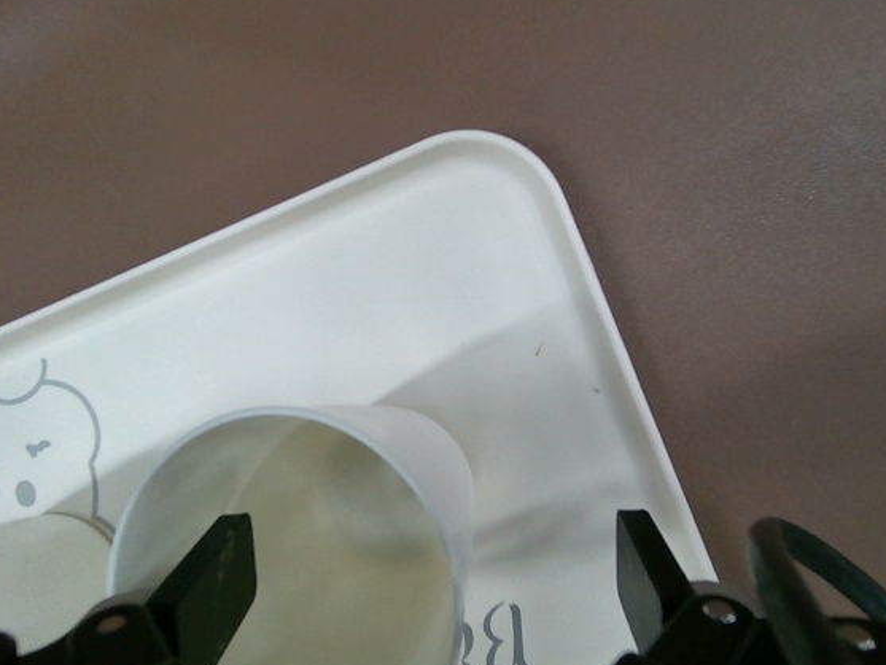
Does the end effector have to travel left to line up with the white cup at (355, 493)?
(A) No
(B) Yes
B

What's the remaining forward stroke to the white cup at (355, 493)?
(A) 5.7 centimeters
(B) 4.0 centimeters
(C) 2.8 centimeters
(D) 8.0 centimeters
B

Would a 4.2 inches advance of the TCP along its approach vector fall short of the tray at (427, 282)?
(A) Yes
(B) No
B

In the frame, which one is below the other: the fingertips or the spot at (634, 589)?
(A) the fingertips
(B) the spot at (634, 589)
B

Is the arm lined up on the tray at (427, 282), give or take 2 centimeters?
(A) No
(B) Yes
A

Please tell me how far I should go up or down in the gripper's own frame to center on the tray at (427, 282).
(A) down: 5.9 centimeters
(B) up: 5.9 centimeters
B

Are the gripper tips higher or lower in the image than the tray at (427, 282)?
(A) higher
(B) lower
B

